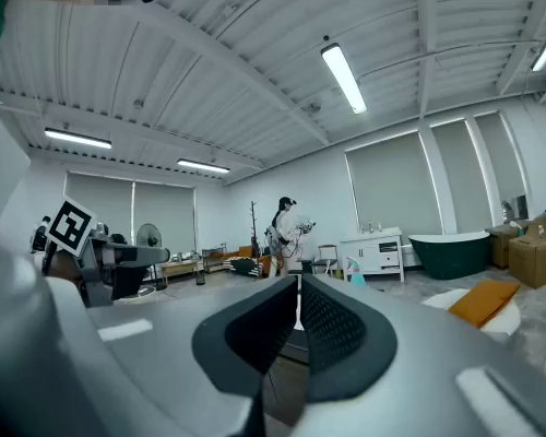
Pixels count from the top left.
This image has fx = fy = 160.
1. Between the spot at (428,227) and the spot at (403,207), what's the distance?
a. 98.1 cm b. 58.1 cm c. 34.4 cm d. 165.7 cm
b.
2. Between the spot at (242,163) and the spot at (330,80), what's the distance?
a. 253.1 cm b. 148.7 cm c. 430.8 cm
a.
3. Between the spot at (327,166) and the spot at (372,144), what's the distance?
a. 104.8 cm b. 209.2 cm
a.
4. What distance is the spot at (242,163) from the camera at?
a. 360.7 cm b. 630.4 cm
a.
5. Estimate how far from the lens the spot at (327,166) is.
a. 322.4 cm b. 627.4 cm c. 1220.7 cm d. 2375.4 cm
a.
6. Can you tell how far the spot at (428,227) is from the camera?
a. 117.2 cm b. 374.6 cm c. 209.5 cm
c.
